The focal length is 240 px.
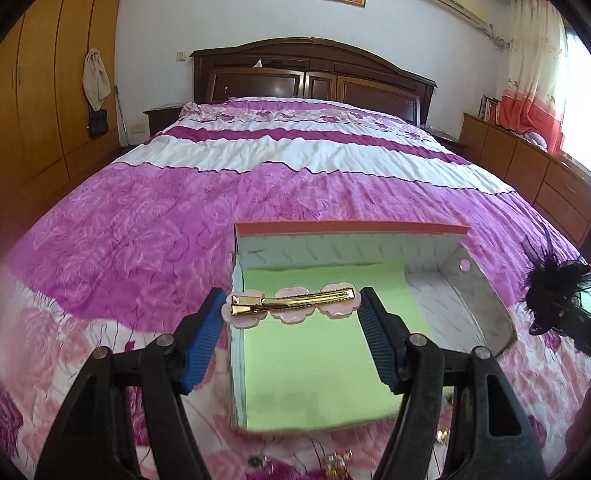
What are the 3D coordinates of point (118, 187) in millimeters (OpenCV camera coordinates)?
(-372, -109, 394)

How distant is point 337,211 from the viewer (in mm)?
389

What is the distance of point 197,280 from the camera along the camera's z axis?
25.2 cm

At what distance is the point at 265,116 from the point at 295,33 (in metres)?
1.001

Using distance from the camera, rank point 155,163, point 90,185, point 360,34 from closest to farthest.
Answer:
point 90,185, point 155,163, point 360,34

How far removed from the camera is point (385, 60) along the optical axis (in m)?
1.452

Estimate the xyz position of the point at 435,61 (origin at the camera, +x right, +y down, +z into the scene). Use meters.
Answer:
(1.285, -1.597, 1.420)

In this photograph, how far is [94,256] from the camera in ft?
0.785

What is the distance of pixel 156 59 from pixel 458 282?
239.8 centimetres

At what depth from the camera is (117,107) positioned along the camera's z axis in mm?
1523

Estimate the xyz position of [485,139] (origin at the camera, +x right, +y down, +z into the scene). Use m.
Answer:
(1.703, -0.876, 1.484)

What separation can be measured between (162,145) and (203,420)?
0.736 metres

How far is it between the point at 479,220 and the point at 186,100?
2.145 meters

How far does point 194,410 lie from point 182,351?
0.122 metres

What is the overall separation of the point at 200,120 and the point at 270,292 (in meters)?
1.095

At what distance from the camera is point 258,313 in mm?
102

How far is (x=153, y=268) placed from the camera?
0.246 metres

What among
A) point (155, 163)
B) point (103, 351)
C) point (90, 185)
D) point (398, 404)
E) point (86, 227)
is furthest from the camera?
point (155, 163)

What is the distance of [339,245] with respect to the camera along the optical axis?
0.807ft

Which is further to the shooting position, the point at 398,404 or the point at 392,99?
the point at 392,99

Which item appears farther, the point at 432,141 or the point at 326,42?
the point at 326,42

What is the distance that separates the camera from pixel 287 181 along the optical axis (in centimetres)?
45.9

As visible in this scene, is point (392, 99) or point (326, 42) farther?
point (392, 99)
